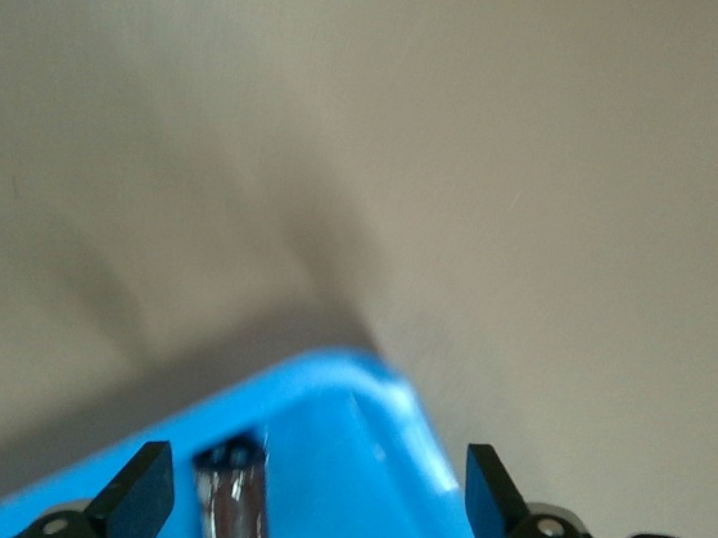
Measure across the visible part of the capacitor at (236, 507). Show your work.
Real size ~ 2.5 cm
Endpoints: (202, 509), (266, 507)
Apparent size = sqrt((266 - 202)**2 + (509 - 507)**2) = 64 px
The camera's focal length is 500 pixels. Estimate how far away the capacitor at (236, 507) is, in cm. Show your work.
Distance from the camera = focal length * real size / apparent size = 500 * 2.5 / 64 = 19.5 cm
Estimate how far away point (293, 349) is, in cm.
20.8
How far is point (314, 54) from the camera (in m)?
0.186
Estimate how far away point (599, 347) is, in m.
0.232
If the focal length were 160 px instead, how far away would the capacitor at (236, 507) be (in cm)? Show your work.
Distance from the camera = focal length * real size / apparent size = 160 * 2.5 / 64 = 6.2 cm
